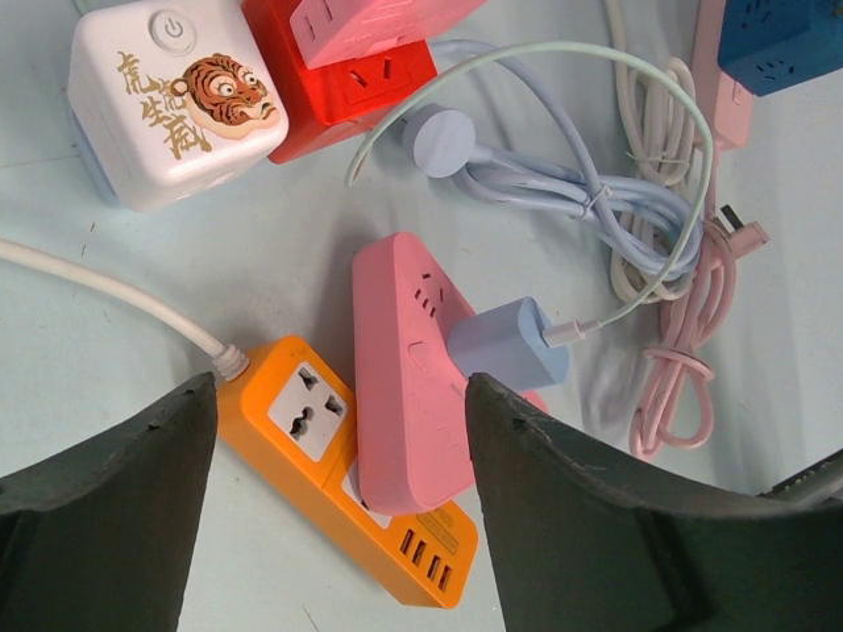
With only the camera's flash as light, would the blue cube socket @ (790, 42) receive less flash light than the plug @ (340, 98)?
yes
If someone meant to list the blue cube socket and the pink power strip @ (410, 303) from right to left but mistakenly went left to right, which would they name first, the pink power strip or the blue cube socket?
the pink power strip
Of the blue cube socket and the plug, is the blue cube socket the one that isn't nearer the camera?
yes
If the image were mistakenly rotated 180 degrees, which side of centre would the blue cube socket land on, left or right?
left
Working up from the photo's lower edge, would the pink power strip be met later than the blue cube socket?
no
